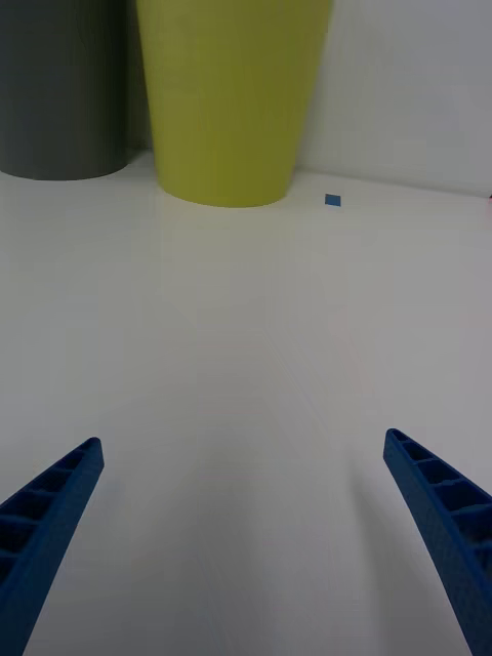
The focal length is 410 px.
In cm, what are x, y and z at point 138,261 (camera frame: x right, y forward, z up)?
(-8.2, 32.3, 5.5)

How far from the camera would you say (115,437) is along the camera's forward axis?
18.9cm

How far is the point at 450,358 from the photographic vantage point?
0.262 meters

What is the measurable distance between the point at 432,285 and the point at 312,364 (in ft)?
0.539

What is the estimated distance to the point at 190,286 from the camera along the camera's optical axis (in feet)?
0.985

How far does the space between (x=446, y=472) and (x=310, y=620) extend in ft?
0.231

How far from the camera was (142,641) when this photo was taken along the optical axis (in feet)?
0.421

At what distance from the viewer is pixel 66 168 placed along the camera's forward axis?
0.445 meters

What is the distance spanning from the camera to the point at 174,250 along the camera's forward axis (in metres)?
0.343

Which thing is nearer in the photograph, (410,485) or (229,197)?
(410,485)

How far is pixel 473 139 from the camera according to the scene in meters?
0.516

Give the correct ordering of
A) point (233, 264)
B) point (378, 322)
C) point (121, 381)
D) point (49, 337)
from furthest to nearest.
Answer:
point (233, 264), point (378, 322), point (49, 337), point (121, 381)

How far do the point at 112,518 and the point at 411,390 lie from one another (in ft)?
0.570

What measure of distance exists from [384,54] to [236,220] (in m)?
0.283

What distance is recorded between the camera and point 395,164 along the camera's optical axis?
1.801 feet

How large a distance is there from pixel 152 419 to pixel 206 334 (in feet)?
0.244

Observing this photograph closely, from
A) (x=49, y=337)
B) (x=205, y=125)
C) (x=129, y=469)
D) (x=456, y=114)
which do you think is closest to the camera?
(x=129, y=469)

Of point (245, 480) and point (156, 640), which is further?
point (245, 480)

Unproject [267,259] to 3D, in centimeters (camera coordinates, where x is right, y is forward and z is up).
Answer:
(2.2, 34.8, 6.1)

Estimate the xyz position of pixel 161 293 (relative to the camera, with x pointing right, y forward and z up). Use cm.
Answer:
(-5.8, 29.0, 2.7)

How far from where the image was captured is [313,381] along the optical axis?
233 mm

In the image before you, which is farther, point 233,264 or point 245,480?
point 233,264

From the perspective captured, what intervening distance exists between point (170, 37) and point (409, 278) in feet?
0.959
